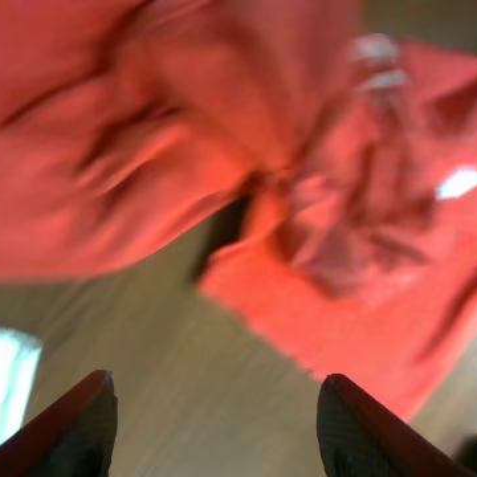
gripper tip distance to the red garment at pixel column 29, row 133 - 248 millimetres
